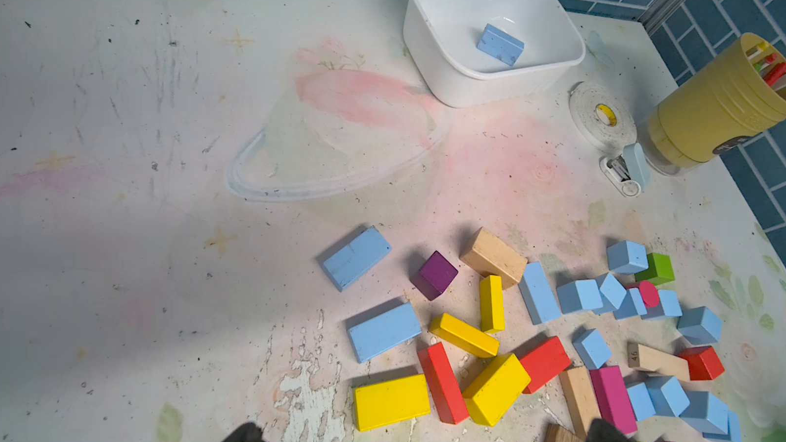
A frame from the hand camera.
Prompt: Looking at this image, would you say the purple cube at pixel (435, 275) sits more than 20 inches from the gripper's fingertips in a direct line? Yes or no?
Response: No.

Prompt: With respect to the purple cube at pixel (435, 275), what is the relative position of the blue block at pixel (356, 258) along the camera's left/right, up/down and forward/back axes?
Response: 2.8 inches to the left, then 0.6 inches up, then 0.2 inches back.

